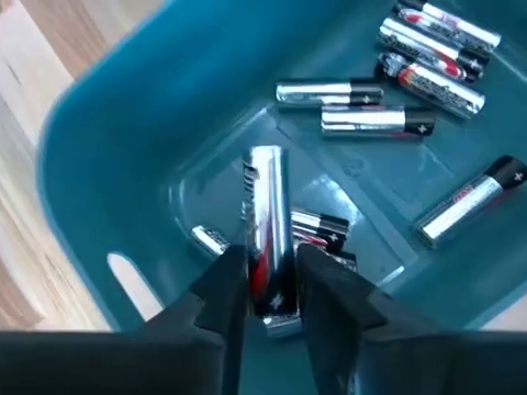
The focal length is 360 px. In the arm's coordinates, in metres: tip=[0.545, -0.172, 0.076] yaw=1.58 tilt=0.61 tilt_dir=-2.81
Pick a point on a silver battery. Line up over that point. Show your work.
Silver battery: pixel (265, 229)
Spot straight below the gripper: (268, 262)
Gap right in the picture ≈ 0.000 m
Gap up in the picture ≈ 0.009 m
Picture right, in the arm's axes = (cos(yaw), sin(yaw)) = (cos(1.58), sin(1.58)) = (-0.009, 1.000)
Picture up, in the arm's axes = (-sin(yaw), cos(yaw)) = (-1.000, -0.009)
Move = gap right × picture right + gap up × picture up = 0.000 × (-0.009, 1.000) + 0.009 × (-1.000, -0.009) = (-0.009, 0.000) m
Goal = tip + move = (0.545, -0.172) + (-0.009, 0.000) = (0.536, -0.172) m
Distance to move = √((-0.009)² + 0.000²) = 0.009 m
Lined up already (within 0.02 m)? 0.009 < 0.02, so yes
